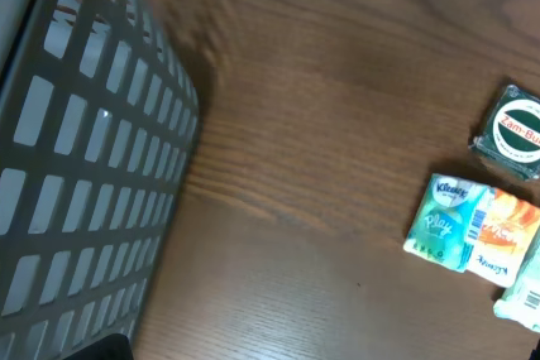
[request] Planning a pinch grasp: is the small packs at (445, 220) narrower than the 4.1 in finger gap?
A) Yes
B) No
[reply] A) Yes
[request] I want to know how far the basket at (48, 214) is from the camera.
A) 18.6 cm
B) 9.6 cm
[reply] A) 18.6 cm
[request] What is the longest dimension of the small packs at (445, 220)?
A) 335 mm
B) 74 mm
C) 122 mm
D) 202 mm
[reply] B) 74 mm
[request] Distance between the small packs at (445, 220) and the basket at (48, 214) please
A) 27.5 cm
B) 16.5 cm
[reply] A) 27.5 cm
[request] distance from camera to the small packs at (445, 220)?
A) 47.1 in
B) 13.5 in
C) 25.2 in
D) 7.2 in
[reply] B) 13.5 in
